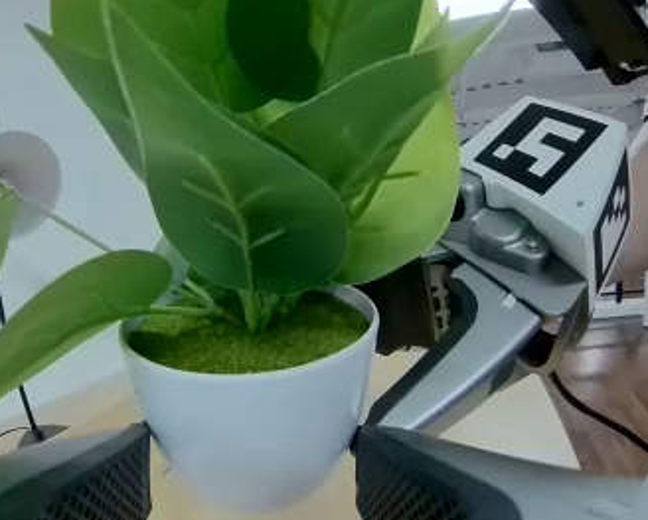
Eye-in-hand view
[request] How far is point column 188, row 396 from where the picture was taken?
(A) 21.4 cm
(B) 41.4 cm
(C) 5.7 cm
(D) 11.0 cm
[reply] C
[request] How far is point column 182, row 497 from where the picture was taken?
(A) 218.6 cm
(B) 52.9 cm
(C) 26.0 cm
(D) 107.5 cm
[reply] C
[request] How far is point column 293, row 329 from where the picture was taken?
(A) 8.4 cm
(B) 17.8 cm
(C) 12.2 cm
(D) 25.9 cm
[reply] A
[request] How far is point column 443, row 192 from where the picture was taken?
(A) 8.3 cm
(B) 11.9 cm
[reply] A
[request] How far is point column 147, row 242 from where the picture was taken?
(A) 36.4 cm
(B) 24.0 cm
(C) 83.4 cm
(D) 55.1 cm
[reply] C
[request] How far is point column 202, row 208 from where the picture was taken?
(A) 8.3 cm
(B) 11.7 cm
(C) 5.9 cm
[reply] C
